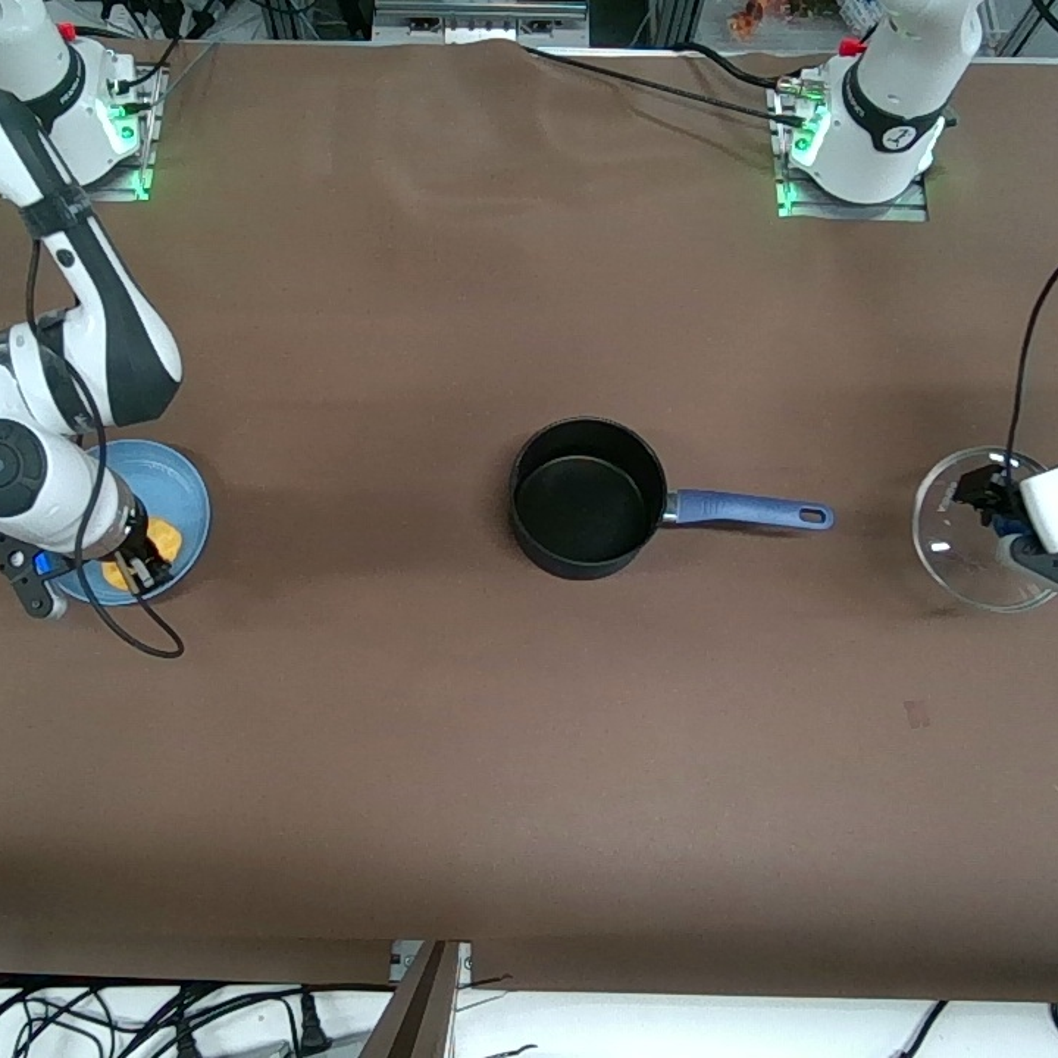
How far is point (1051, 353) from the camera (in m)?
1.185
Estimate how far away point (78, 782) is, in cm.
101.6
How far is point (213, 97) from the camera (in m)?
1.305
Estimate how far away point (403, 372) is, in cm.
117.4
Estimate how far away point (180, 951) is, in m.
0.965
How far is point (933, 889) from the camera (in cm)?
98.5
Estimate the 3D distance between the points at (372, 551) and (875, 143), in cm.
78.5
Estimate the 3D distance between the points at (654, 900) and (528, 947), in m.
0.138
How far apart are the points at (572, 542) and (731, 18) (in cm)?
166.9
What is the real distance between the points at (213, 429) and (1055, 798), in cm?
102.0
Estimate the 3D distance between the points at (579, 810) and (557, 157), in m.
0.820
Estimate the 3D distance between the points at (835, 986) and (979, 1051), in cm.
15.0
